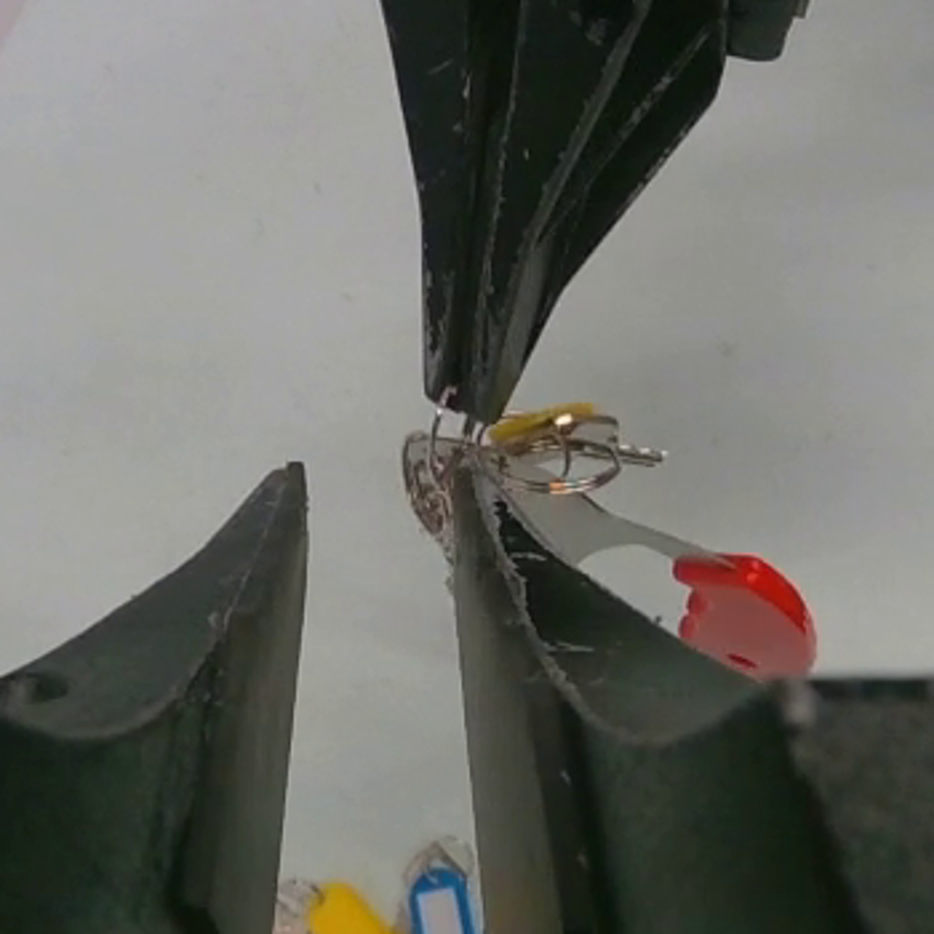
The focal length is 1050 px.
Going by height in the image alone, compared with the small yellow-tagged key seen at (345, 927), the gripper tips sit higher.
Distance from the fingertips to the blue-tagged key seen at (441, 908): 28.0 cm.
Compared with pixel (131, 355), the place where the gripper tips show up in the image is lower.
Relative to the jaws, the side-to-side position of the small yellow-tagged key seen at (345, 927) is 1.4 cm to the left.
